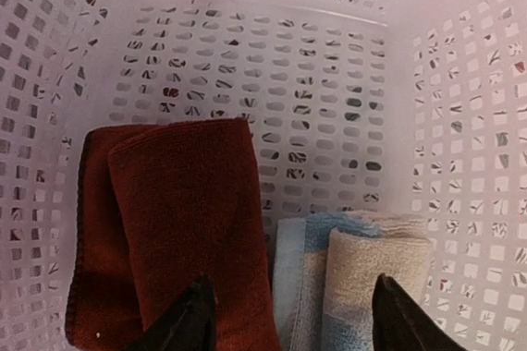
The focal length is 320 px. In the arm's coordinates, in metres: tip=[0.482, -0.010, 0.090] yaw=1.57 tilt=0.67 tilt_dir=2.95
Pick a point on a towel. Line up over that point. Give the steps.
Towel: pixel (302, 237)
Where the gripper would land: (277, 260)
Offset right in the picture: about 0.013 m
Offset up in the picture: about 0.012 m
Picture right, in the arm's axes = (cos(yaw), sin(yaw)) = (cos(1.57), sin(1.57)) = (0.001, 1.000)
Picture up, in the arm's axes = (-sin(yaw), cos(yaw)) = (-1.000, 0.001)
Move = offset right * picture right + offset up * picture up = 0.013 * (0.001, 1.000) + 0.012 * (-1.000, 0.001) = (-0.012, 0.013) m
Goal = tip + move = (0.482, -0.010) + (-0.012, 0.013) = (0.470, 0.003) m
Distance to move = sqrt((-0.012)^2 + 0.013^2) = 0.018 m
Lined up already (within 0.02 m)? 0.018 < 0.02, so yes
